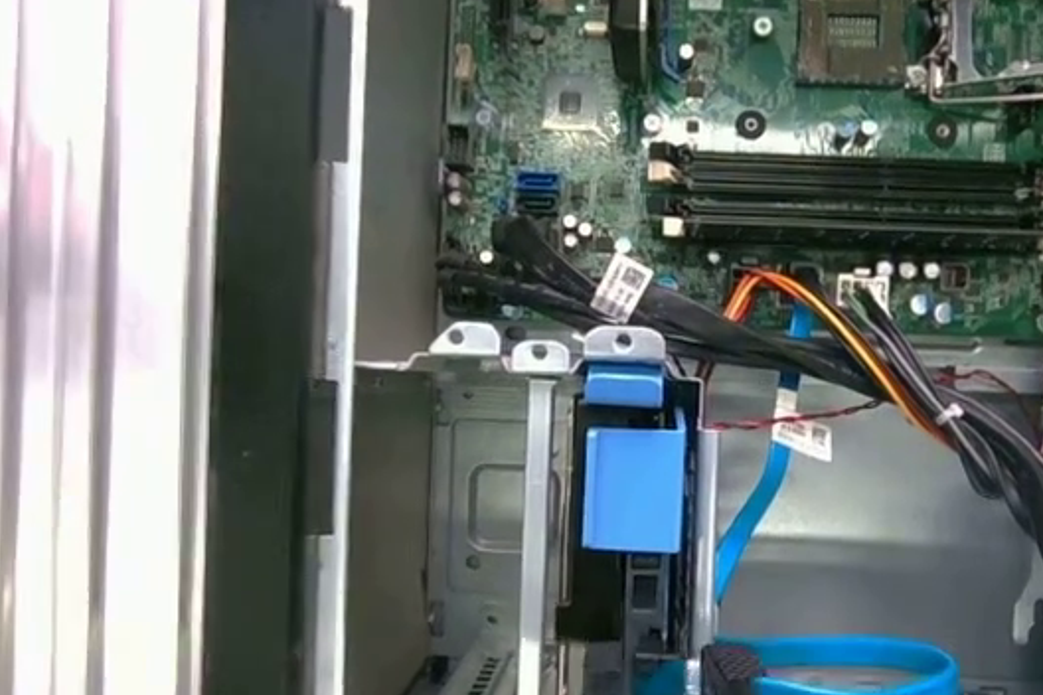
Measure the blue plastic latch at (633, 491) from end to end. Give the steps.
Physical size ~ 2.6 cm
Edges: (632, 551), (636, 428)
Apparent size = sqrt((636 - 632)**2 + (551 - 428)**2) = 123 px
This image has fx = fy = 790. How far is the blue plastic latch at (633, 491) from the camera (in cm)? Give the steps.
Distance = focal length * physical size / apparent size = 790 * 2.6 / 123 = 16.7 cm
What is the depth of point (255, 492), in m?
0.154
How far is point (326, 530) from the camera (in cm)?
16.0
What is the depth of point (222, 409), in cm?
15.4
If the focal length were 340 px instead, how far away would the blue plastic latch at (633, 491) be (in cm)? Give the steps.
Distance = focal length * physical size / apparent size = 340 * 2.6 / 123 = 7.2 cm
